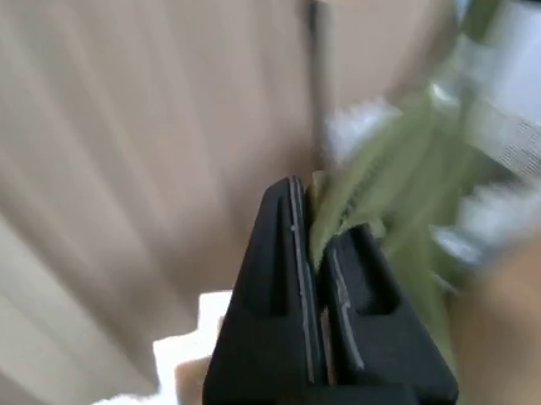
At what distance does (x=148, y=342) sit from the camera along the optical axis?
1049mm

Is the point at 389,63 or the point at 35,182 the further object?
the point at 389,63

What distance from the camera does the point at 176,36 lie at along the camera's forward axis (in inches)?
26.80

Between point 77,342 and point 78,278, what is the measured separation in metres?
0.13

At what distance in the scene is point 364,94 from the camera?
45.24 inches

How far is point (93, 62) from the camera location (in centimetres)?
64.2

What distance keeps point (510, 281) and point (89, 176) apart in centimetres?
105.5

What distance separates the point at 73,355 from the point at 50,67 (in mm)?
559

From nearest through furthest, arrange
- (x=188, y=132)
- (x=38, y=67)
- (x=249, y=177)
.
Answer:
(x=38, y=67) < (x=188, y=132) < (x=249, y=177)

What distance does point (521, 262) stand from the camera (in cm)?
112.5

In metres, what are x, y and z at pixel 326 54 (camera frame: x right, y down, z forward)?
(0.129, -0.341, 0.956)

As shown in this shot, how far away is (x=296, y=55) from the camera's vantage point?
0.92m

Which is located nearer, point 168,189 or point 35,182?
point 35,182

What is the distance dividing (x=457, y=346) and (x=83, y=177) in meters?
0.93

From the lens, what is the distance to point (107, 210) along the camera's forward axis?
736mm

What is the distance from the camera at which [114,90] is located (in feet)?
2.24

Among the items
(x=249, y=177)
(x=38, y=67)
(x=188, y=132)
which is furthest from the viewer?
(x=249, y=177)

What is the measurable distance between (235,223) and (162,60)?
0.46 m

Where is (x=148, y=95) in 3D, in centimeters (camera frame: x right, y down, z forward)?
(-20.7, -18.2, 70.8)

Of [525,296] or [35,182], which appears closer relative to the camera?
[35,182]

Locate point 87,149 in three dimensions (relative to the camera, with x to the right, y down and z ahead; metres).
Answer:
(-0.291, -0.084, 0.660)

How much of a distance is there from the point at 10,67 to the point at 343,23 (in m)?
0.71

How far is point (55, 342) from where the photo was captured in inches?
31.33
